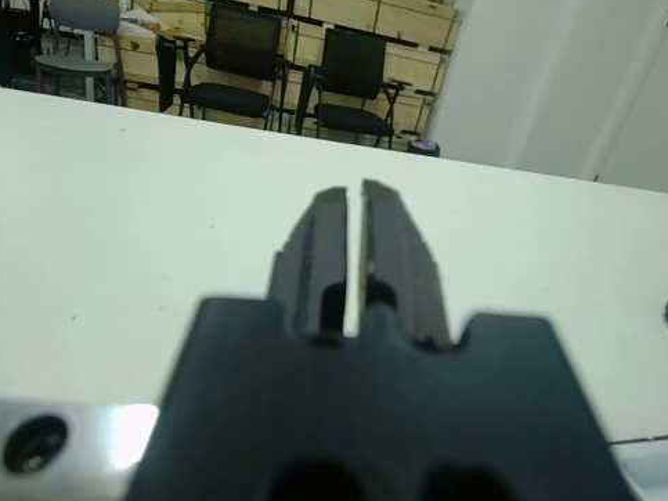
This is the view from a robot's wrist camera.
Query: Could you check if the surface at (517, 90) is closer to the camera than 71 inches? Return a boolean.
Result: False
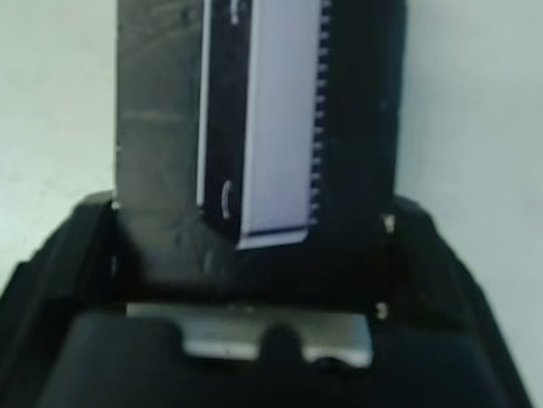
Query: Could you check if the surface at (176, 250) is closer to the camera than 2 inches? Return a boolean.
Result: False
